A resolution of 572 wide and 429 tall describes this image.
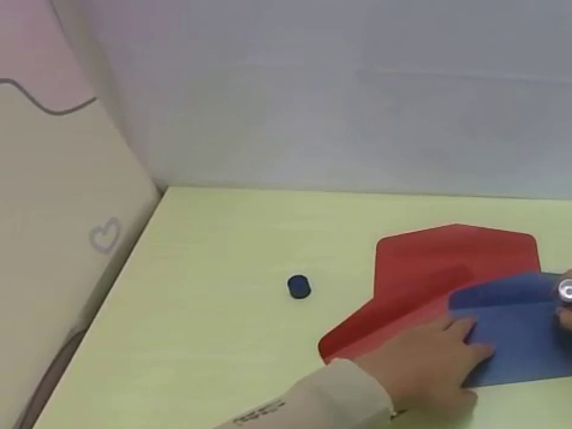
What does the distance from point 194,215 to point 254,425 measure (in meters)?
0.462

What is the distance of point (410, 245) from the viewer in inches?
29.62

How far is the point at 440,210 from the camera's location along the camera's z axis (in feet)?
2.564

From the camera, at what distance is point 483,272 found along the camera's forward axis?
70.1 centimetres

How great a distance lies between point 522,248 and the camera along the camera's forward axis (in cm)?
71.1

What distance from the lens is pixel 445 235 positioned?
0.750 m

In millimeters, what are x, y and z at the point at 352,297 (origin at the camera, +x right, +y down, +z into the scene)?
(79, 114, 716)

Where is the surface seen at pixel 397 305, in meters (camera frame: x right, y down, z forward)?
(0.132, 0.124, 0.693)

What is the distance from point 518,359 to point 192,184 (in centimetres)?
53.8

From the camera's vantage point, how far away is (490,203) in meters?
0.777

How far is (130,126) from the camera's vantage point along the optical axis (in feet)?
2.804

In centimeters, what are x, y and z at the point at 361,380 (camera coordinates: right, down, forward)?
(6.2, 15.8, 49.4)

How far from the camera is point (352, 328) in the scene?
0.681m

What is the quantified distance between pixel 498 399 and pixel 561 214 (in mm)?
325

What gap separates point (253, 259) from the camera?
2.593ft

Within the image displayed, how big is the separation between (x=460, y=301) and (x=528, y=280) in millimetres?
96
